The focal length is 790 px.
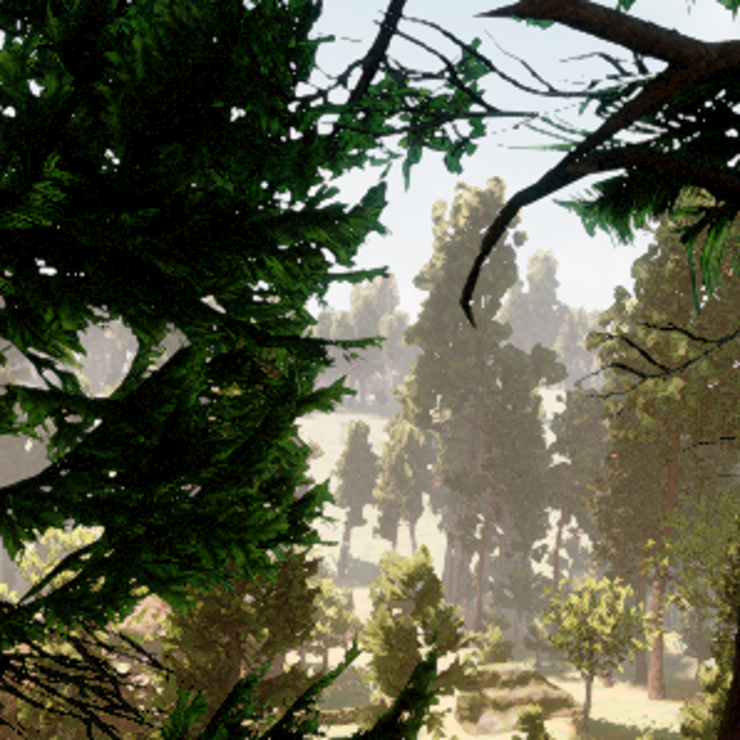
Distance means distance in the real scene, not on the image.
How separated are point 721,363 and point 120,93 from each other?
174 ft

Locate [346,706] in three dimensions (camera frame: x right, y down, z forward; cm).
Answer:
(-192, 2721, 6059)

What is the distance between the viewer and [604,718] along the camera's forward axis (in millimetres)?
52407

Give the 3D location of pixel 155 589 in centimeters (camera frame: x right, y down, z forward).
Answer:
(-145, 152, 538)

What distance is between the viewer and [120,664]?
2896 inches

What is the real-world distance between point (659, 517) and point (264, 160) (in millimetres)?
65806

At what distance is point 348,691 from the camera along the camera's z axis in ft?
214

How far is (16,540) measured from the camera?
6.01 metres

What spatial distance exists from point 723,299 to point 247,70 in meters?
62.2

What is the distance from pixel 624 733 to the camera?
4684 cm

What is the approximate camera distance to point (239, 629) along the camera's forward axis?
32.7 m

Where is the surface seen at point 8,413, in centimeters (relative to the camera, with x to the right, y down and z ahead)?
(-190, 28, 448)

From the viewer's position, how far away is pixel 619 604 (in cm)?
4667

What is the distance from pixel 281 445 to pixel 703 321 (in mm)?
60648

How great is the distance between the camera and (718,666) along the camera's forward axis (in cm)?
3650

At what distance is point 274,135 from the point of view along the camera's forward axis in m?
5.18
